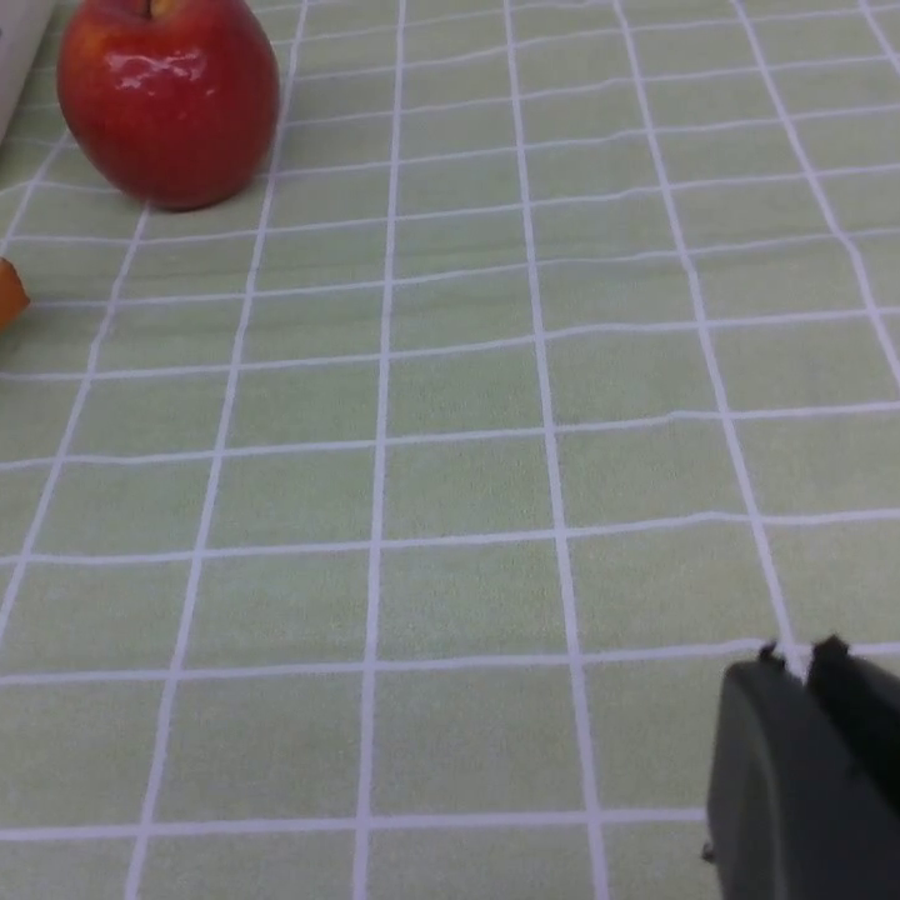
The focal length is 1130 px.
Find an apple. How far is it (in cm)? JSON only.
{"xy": [169, 95], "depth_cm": 38.7}
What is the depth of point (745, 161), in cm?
39.4
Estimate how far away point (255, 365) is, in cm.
35.7
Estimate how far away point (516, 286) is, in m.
0.365
